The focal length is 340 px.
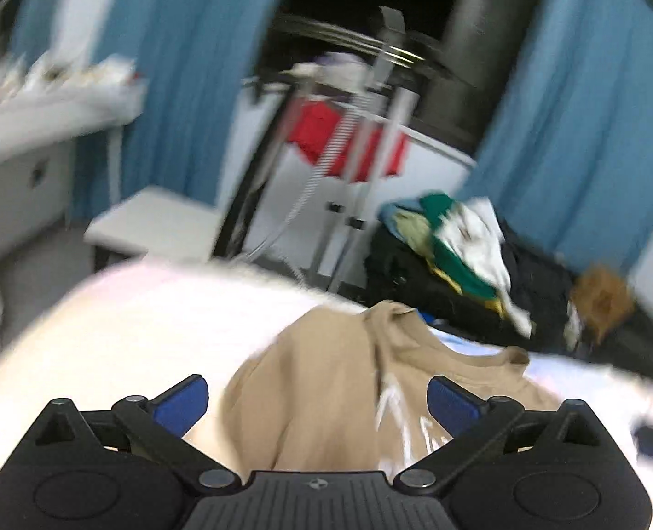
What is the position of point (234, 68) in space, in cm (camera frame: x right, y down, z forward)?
(-37.8, -84.3, 125.3)

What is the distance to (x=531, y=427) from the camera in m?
0.074

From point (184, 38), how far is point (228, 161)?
0.642 m

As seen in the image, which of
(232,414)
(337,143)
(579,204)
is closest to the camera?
(232,414)

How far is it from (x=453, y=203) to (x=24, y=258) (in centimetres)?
188.9

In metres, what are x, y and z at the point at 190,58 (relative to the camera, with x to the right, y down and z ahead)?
(-0.579, -0.919, 1.217)

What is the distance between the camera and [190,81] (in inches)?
49.69

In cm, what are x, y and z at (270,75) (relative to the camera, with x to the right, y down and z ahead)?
(-24.3, -85.6, 135.9)

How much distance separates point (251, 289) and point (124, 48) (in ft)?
5.145

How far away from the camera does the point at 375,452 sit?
0.763 ft

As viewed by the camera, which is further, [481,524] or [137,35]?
[137,35]

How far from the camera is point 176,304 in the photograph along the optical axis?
1.022 feet

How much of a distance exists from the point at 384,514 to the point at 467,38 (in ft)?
5.931

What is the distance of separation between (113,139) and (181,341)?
1.411 metres

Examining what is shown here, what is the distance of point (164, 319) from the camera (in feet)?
0.967

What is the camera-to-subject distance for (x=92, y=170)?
1378 millimetres

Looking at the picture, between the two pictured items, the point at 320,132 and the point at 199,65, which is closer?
the point at 320,132

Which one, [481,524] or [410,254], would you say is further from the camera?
[410,254]

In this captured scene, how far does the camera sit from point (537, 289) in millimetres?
1074

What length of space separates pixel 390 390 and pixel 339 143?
776mm

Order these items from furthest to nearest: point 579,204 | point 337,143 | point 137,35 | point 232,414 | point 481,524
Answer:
point 579,204
point 137,35
point 337,143
point 232,414
point 481,524

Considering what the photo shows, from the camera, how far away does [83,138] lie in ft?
4.230

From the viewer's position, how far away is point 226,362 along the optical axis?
28.6 centimetres
